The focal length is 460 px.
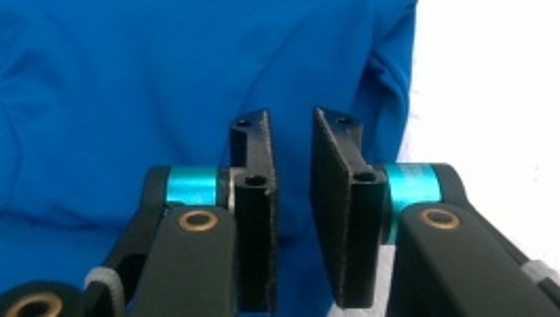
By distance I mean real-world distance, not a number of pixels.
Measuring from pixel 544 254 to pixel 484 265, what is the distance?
6.5 centimetres

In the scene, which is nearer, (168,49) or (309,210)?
(309,210)

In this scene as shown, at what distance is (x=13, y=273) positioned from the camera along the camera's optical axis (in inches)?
4.75

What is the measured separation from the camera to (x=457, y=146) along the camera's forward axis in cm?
13.2

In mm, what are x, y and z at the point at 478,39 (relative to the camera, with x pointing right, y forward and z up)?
(63, 151, 38)

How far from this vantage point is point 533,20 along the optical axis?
151mm

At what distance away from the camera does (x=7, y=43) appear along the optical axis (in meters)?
0.180

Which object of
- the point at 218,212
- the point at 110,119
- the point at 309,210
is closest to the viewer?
the point at 218,212

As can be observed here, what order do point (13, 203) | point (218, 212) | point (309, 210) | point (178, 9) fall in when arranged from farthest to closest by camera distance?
point (178, 9) → point (13, 203) → point (309, 210) → point (218, 212)

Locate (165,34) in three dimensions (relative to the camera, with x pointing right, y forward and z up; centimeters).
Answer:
(-4.4, 17.2, 4.7)

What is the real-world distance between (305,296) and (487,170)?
6.2 centimetres

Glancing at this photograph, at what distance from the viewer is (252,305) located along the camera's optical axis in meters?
0.084

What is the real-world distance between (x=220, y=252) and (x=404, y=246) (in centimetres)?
2.8

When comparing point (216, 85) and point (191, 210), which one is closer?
point (191, 210)

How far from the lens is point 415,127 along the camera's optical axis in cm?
13.5

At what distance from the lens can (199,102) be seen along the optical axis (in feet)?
0.505

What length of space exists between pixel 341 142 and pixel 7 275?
0.098m

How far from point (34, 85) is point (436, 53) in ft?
0.473

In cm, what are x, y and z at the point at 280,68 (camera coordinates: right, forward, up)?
(0.0, 15.3, 3.0)

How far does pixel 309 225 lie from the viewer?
112 mm

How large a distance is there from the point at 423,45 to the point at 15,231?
139 millimetres

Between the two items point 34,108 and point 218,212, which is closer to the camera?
point 218,212

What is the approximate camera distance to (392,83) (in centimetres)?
13.6
